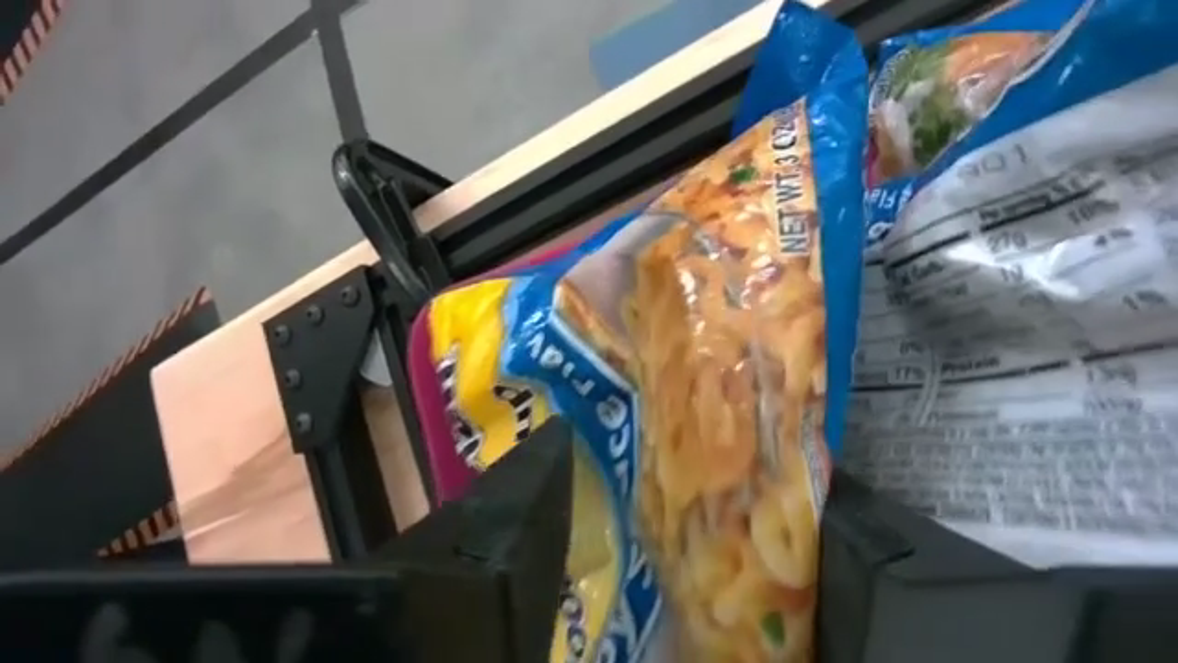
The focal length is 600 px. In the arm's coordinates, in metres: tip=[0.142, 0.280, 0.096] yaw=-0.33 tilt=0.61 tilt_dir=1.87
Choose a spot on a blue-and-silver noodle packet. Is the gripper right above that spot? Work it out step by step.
Blue-and-silver noodle packet: at (716, 369)
Spot straight below the gripper: (649, 441)
Gap right in the image ≈ 0.019 m
Gap up in the image ≈ 0.010 m
Image right, in the arm's axes = (cos(yaw), sin(yaw)) = (cos(-0.33), sin(-0.33)) = (0.946, -0.324)
Image up, in the arm's axes = (-sin(yaw), cos(yaw)) = (0.324, 0.946)
Move = gap right × image right + gap up × image up = 0.019 × (0.946, -0.324) + 0.010 × (0.324, 0.946) = (0.021, 0.003) m
New position = tip + move = (0.142, 0.280) + (0.021, 0.003) = (0.163, 0.283) m
Length of the move = √(0.021² + 0.003²) = 0.021 m
Lined up (within 0.02 m)? 0.021 ≥ 0.02, so no
